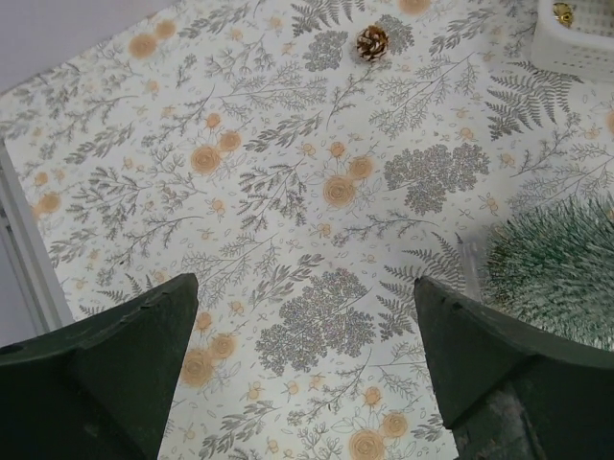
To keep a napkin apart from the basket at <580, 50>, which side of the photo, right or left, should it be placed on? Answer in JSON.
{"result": "left"}

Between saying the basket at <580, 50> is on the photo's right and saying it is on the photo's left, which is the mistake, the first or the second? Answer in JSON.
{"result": "the second"}

